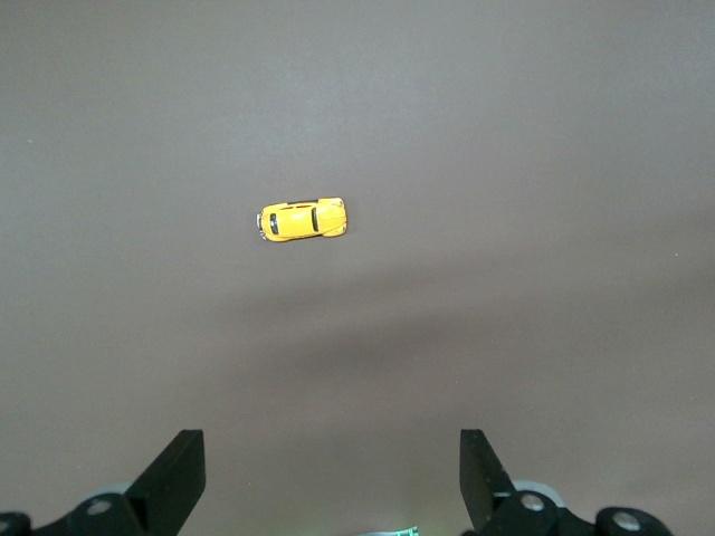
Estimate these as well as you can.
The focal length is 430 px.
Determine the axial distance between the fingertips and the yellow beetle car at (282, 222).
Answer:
14.6 inches
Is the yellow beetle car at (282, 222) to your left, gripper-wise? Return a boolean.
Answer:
true
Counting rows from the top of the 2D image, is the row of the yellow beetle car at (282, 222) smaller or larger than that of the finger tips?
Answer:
smaller
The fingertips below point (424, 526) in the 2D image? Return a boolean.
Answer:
false
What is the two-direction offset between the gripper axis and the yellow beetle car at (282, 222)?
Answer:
left 3.4 inches and up 3.6 inches
